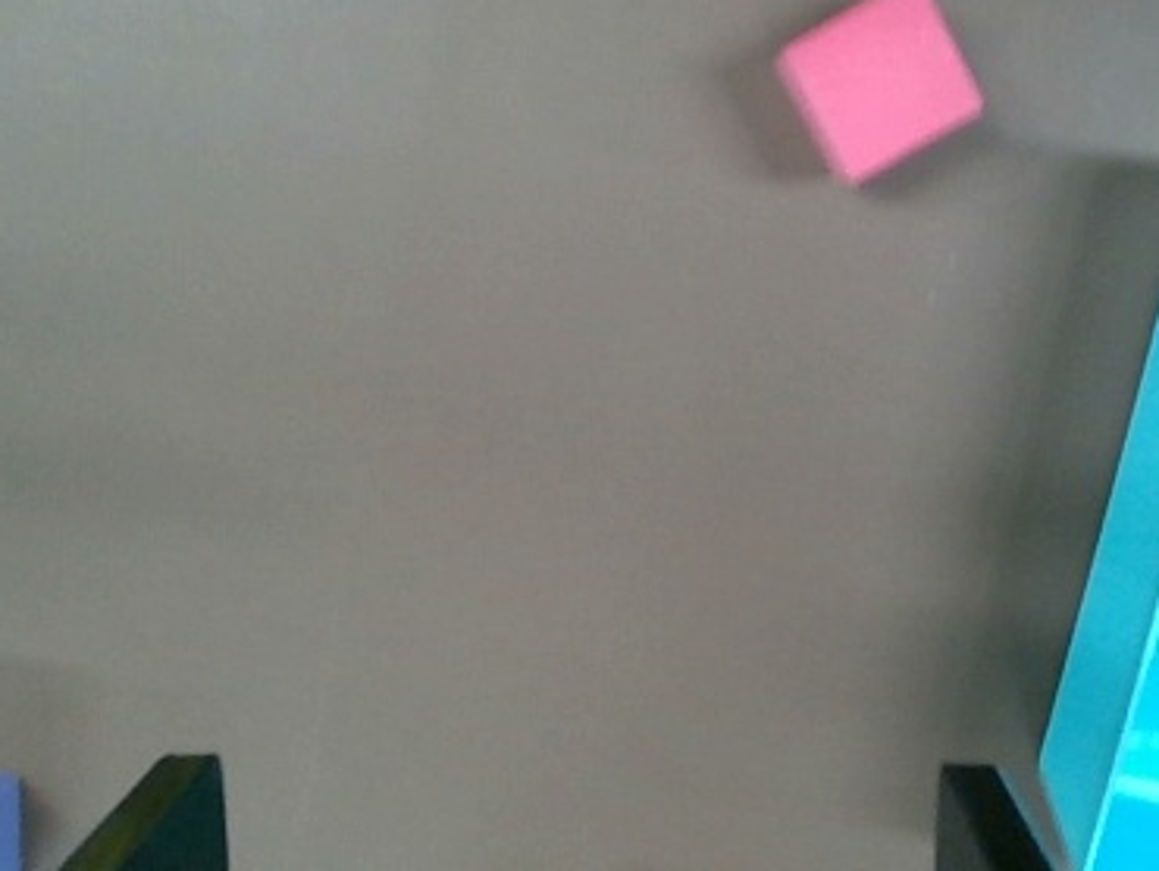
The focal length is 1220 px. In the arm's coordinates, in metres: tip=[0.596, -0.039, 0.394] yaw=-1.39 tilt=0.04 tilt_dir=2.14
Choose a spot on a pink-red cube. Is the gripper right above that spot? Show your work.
Pink-red cube: pixel (884, 86)
Spot straight below the gripper: (668, 367)
Error right in the image: about 0.089 m
Error up in the image: about 0.120 m
Image right, in the arm's axes = (cos(yaw), sin(yaw)) = (cos(-1.39), sin(-1.39)) = (0.180, -0.984)
Image up, in the arm's axes = (-sin(yaw), cos(yaw)) = (0.984, 0.180)
Move = error right * image right + error up * image up = 0.089 * (0.180, -0.984) + 0.120 * (0.984, 0.180) = (0.134, -0.066) m
Goal = tip + move = (0.596, -0.039) + (0.134, -0.066) = (0.730, -0.105) m
Length of the move = sqrt(0.134^2 + (-0.066)^2) = 0.149 m
Lined up (within 0.02 m)? 0.149 >= 0.02, so no
